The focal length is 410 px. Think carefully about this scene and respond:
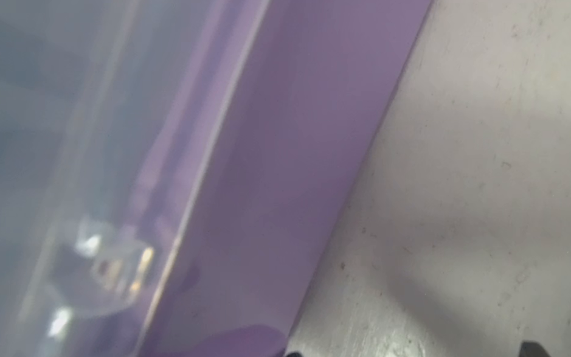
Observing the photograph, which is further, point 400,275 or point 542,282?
point 400,275

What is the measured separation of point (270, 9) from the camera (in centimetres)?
6.2

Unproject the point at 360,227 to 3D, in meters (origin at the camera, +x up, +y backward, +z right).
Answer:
(-0.014, -0.129, 0.025)

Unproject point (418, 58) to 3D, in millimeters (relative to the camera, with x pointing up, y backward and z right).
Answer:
(34, -118, 41)

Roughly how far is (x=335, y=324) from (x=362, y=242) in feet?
0.085

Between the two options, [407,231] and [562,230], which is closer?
[562,230]

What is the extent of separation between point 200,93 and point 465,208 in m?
0.082

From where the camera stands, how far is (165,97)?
67mm

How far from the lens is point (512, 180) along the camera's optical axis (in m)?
0.105

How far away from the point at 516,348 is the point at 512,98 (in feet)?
0.209

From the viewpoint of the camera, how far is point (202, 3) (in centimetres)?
6.2

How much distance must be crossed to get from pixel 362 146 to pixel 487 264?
1.87 inches

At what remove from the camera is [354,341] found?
0.130 metres

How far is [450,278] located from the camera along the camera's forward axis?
114 millimetres

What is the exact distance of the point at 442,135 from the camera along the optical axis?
0.376ft

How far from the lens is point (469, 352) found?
112 millimetres

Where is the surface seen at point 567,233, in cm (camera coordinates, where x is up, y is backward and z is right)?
(-1.4, -9.8, 7.4)

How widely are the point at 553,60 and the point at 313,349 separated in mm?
110

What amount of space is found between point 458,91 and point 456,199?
0.030m

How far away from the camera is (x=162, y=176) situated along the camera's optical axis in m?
0.069

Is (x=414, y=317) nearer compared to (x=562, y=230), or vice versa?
(x=562, y=230)
